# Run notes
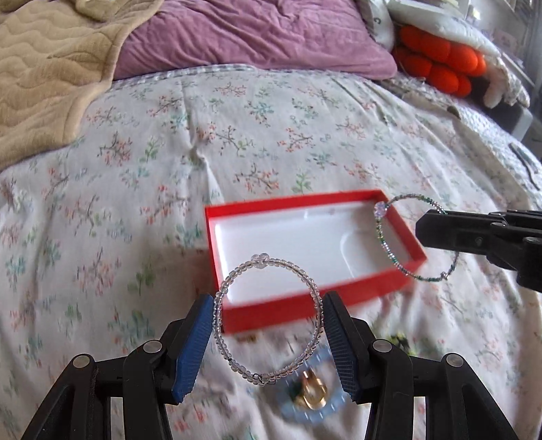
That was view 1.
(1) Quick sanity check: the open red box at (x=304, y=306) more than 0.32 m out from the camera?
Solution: No.
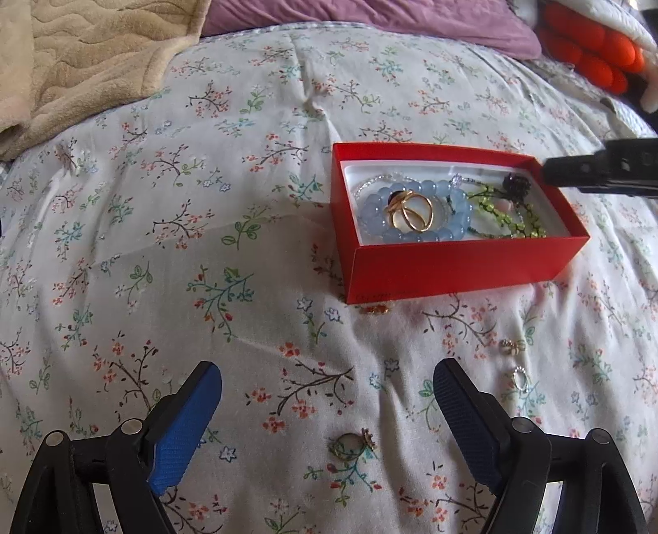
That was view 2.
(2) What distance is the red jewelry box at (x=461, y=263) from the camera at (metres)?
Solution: 0.165 m.
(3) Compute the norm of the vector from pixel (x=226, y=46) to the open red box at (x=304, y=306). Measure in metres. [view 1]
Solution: 0.587 m.
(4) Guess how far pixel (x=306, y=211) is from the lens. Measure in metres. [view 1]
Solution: 0.234 m.
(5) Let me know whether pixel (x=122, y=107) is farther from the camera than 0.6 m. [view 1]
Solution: No.
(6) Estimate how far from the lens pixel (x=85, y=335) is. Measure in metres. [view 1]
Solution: 0.162 m.
